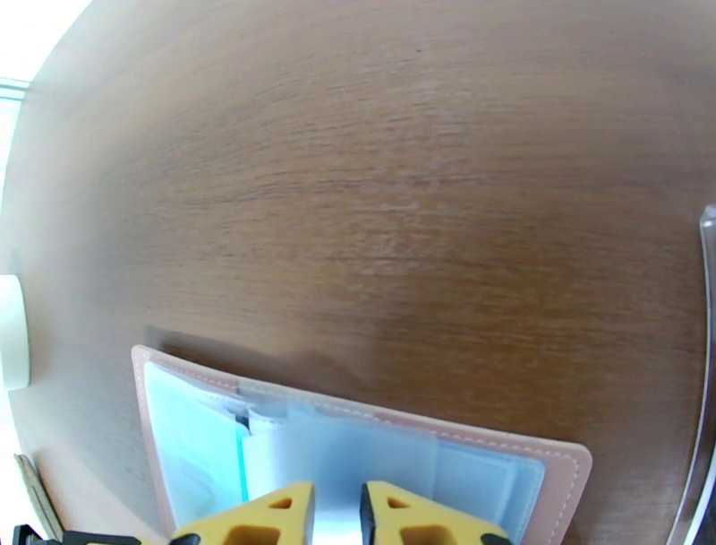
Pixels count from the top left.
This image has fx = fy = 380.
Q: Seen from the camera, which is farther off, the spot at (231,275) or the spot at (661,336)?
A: the spot at (231,275)
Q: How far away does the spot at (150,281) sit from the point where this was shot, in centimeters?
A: 13.6 cm
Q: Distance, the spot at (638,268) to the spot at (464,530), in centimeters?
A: 6.9 cm
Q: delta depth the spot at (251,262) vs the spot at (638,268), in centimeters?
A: 4.6 cm
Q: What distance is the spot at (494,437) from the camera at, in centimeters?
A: 8.3 cm
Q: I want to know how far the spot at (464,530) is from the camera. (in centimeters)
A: 6.3 cm
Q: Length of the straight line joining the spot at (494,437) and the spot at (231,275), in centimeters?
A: 9.0 cm
